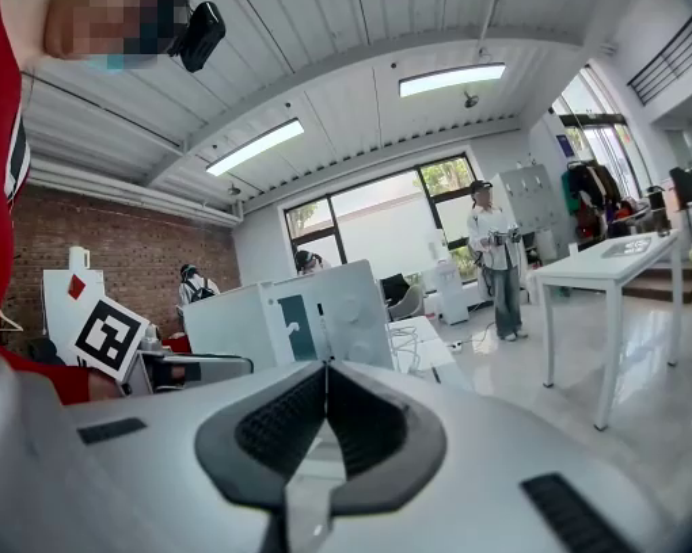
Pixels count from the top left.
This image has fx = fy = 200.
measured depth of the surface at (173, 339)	166 centimetres
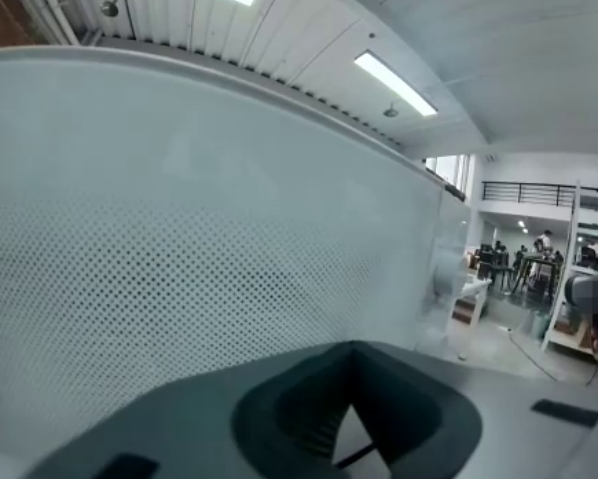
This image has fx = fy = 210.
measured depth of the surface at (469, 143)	230 centimetres
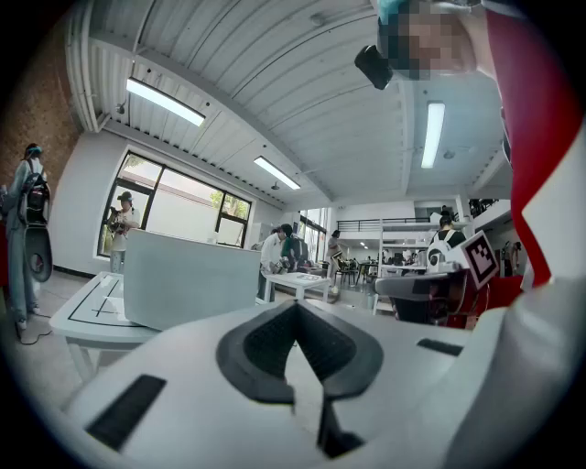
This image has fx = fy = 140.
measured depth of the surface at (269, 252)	182 centimetres
